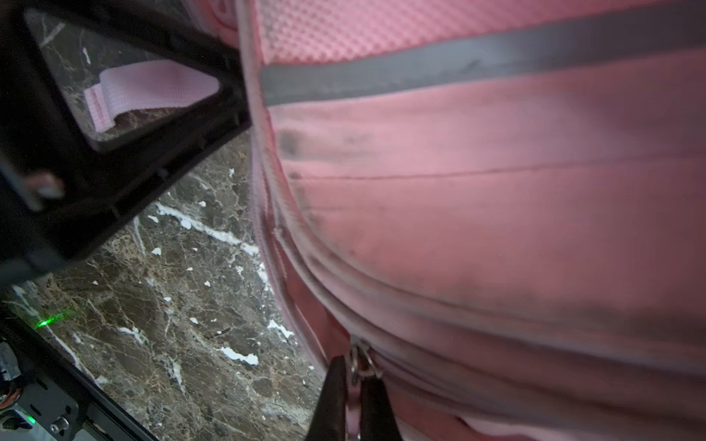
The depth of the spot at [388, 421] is 6.2 cm.
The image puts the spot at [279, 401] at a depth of 18.4 cm.
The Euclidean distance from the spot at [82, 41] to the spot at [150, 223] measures 11.6 cm.
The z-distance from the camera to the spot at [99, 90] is 16.5 cm.
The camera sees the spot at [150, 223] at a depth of 17.9 cm.
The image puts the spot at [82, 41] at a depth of 16.1 cm.
